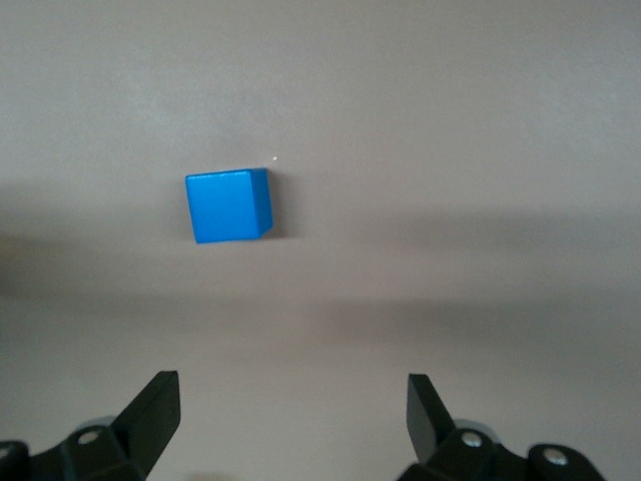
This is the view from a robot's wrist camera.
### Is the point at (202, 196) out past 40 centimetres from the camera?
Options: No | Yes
No

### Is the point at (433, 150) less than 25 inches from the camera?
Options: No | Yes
Yes

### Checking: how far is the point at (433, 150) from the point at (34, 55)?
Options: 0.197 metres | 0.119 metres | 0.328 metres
0.328 metres

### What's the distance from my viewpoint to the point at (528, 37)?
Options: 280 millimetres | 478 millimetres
280 millimetres

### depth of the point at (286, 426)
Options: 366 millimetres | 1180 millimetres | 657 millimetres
366 millimetres

